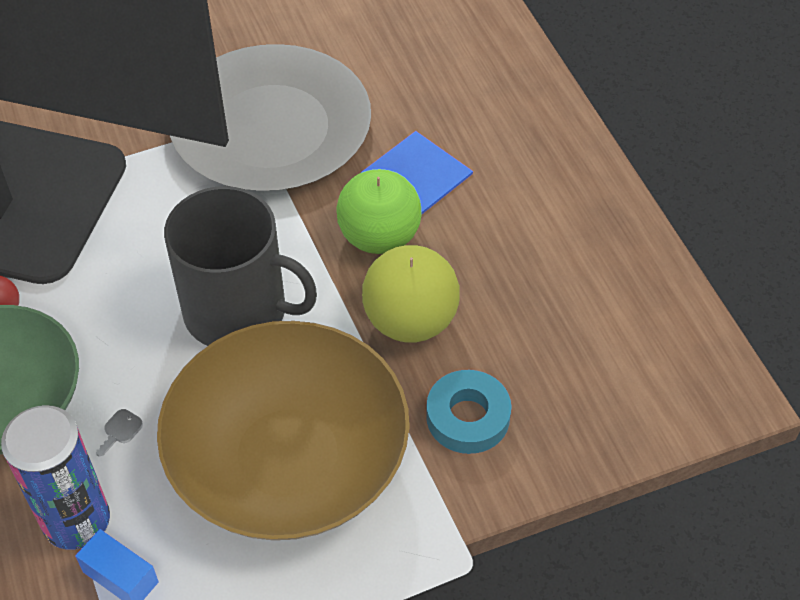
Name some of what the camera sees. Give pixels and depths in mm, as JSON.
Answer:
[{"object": "key", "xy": [120, 429], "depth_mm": 1047}, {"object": "bowl", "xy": [283, 430], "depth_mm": 1046}]

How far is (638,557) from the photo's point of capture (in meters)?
1.768

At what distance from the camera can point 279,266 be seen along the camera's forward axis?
3.408ft

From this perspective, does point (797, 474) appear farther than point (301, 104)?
Yes

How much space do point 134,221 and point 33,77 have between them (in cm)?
18.7

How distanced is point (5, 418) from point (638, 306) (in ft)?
1.799

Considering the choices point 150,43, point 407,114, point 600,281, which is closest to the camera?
point 150,43

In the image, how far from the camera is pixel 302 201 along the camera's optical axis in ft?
3.931

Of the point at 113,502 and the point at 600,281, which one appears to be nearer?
the point at 113,502

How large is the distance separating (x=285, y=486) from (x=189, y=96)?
31.8 cm

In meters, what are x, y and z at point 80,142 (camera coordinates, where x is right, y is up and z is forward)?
(-0.307, 0.151, 1.228)

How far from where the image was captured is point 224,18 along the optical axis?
134.8 centimetres

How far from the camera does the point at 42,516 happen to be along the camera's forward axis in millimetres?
942

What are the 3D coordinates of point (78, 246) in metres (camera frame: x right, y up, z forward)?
(-0.290, 0.048, 1.153)

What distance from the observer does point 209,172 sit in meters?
1.194

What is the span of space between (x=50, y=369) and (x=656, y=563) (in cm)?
99.4

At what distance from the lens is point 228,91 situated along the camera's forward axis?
50.12 inches

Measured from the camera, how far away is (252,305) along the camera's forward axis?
105.7 centimetres
